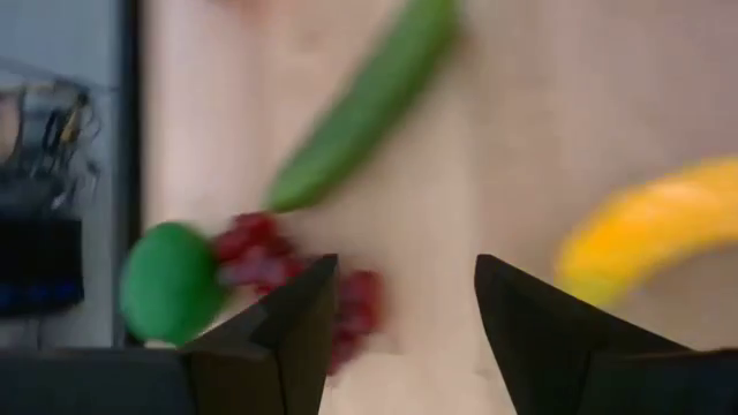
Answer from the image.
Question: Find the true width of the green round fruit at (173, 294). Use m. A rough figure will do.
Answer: 0.06 m

